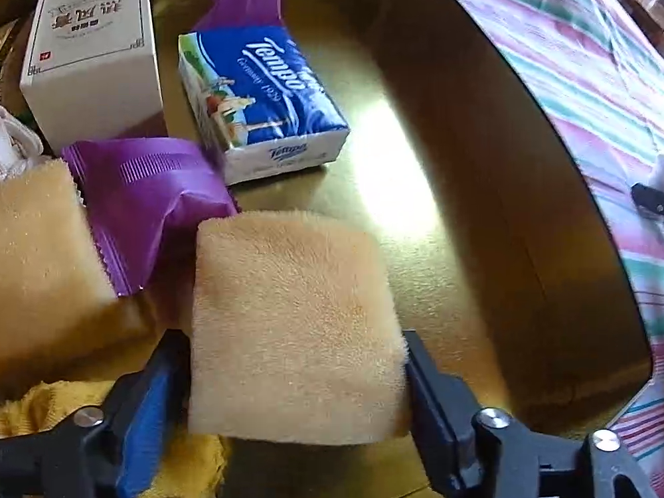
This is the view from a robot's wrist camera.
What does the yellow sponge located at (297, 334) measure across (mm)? 55
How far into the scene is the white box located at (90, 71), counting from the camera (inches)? 4.9
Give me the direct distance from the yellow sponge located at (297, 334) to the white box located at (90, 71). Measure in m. 0.112
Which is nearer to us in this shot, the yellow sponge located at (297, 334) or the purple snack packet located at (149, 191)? yellow sponge
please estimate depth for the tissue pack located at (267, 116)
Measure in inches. 5.9
